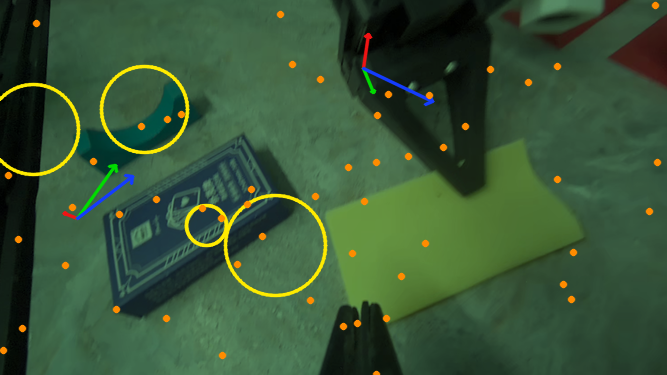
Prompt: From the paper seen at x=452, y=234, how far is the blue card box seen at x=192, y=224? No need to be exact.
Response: 5 inches

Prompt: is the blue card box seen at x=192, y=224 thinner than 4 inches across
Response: yes

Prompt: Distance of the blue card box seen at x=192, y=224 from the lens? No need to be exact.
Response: 6 inches

